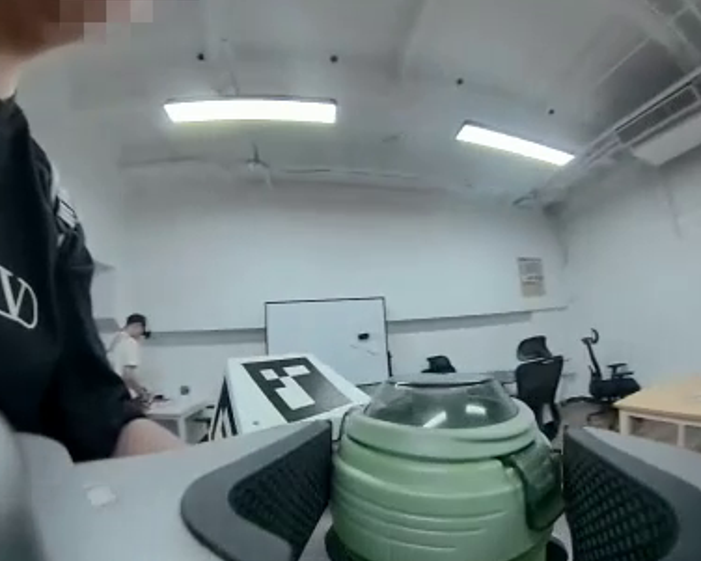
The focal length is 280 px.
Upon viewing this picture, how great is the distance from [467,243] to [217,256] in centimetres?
297.3

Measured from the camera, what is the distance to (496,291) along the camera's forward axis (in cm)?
332.2

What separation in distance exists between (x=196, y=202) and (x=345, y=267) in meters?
1.903

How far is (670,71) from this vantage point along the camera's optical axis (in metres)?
1.160

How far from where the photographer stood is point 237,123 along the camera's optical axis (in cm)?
275.2

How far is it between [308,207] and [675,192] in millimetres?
4209

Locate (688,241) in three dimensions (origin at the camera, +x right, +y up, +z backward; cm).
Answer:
(334.7, 48.2, -150.7)

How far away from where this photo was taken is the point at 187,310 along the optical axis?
10.024 ft

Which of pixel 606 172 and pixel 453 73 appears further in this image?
pixel 606 172

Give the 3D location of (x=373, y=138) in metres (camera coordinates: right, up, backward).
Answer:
(0.187, 1.529, -2.922)

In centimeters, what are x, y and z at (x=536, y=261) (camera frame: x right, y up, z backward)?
(262.6, 30.3, -343.9)

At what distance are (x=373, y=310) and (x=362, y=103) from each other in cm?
206.7

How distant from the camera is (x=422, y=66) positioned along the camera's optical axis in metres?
2.034

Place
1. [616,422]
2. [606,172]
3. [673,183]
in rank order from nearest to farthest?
[673,183] → [616,422] → [606,172]

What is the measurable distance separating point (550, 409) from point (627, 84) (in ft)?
10.604

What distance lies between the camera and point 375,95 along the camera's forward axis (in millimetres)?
2393

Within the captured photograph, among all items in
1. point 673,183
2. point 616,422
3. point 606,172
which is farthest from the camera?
point 606,172

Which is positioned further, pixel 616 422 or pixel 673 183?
pixel 616 422

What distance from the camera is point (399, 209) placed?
3433 mm

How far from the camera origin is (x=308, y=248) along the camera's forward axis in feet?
10.711

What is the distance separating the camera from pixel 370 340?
116.42 inches

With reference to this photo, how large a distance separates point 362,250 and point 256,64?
211.5 cm

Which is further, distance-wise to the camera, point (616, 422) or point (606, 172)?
point (606, 172)
